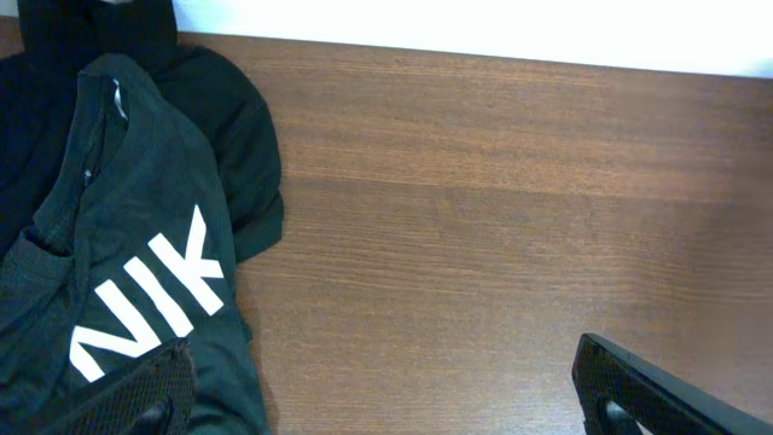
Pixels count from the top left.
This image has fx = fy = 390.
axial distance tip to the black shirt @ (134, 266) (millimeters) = 216
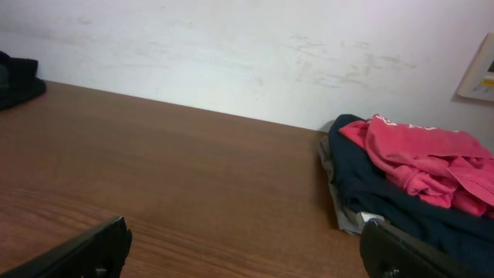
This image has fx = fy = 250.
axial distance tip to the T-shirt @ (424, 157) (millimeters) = 234
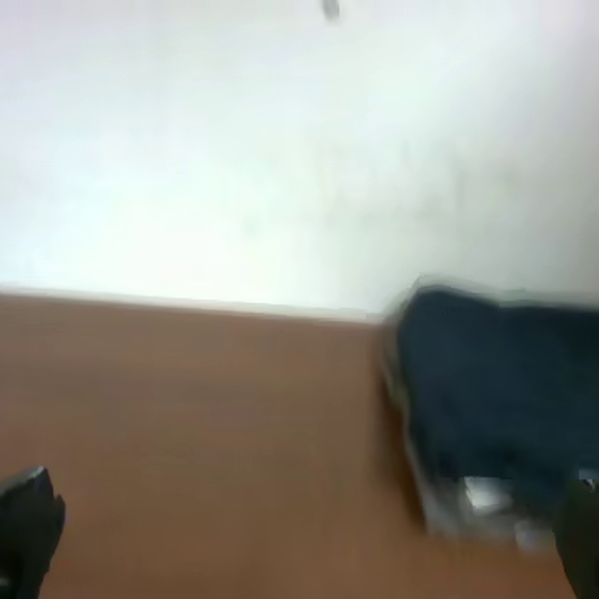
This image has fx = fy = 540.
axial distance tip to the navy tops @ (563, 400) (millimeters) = 270
